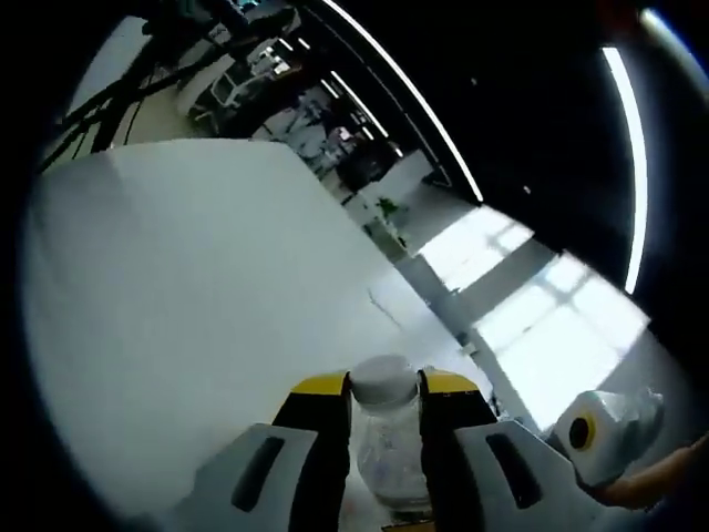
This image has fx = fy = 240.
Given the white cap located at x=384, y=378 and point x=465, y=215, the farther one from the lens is point x=465, y=215.
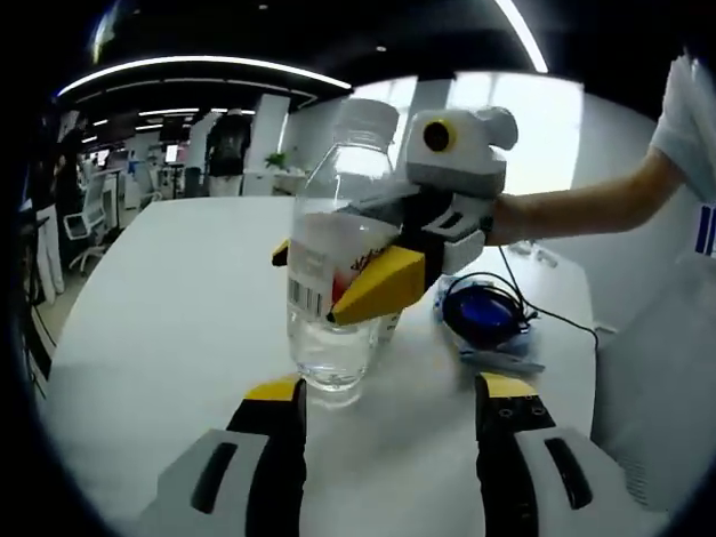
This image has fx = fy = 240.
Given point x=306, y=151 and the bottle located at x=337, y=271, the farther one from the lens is point x=306, y=151.
